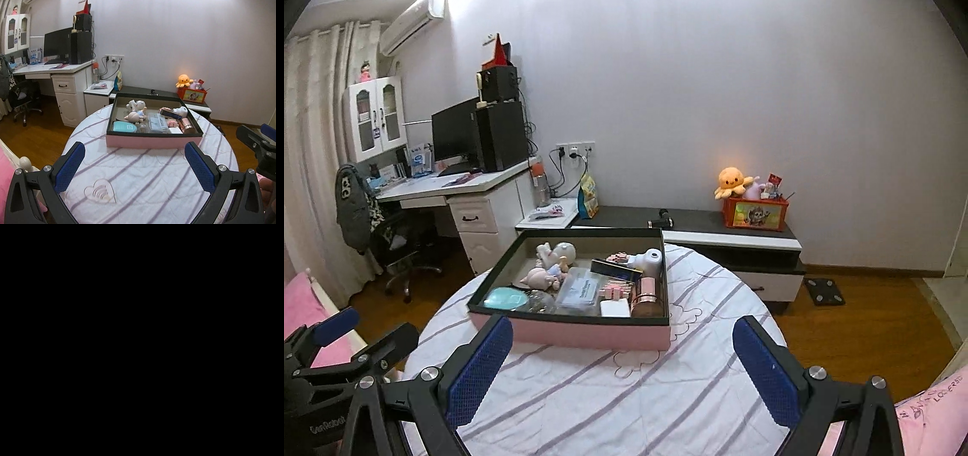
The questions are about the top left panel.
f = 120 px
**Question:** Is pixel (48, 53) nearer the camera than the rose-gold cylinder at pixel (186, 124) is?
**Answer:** no

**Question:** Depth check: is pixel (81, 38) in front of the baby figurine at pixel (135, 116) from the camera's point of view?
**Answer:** no

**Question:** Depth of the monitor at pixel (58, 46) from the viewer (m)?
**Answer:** 1.140 m

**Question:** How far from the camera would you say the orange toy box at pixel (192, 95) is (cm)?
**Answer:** 131.1 cm

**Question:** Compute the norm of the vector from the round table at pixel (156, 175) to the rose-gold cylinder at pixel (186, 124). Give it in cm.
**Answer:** 19.4 cm

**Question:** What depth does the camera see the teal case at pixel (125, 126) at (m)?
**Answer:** 0.345 m

